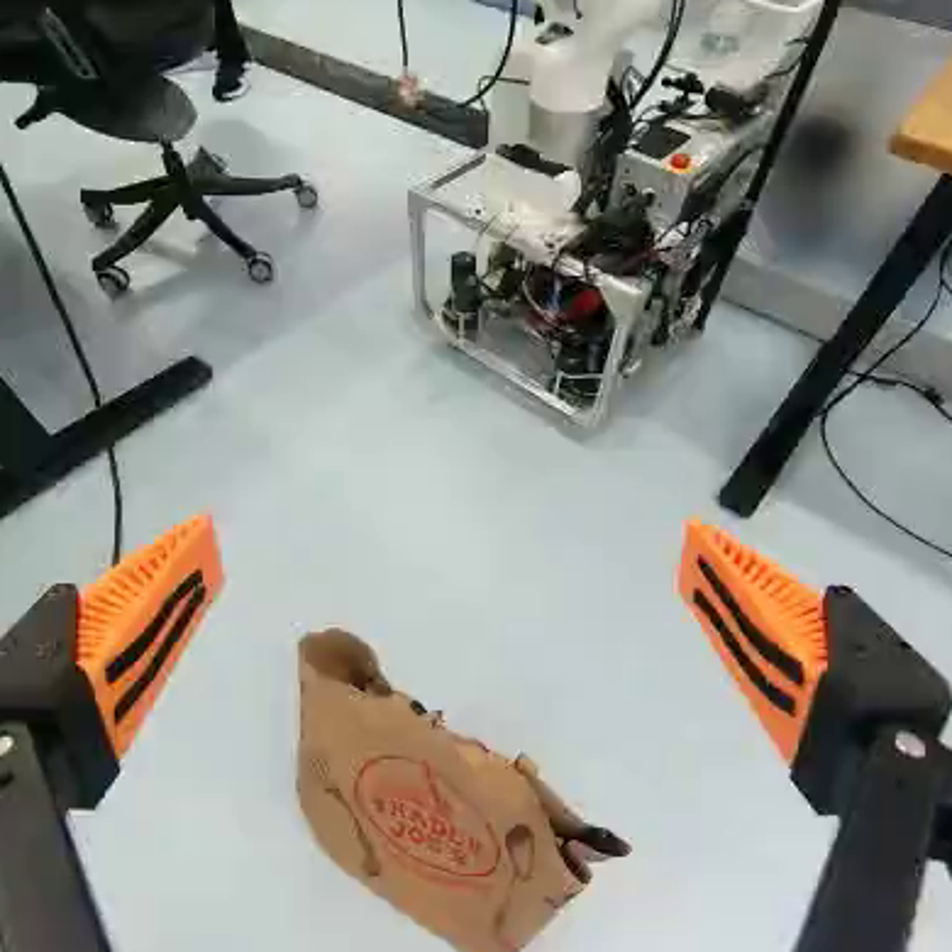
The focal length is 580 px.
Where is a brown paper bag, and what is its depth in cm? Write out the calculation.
Location: (357, 743)
Endpoints: (298, 715), (560, 906)
Apparent span = √((560 − 298)² + (906 − 715)²) = 324 px
Physical span ≈ 33.0 cm
Depth = focal length × physical span / apparent span = 580 × 33.0 / 324 = 59.1 cm
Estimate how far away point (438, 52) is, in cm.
262.6
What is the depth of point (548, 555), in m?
1.060
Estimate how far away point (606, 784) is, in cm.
82.8
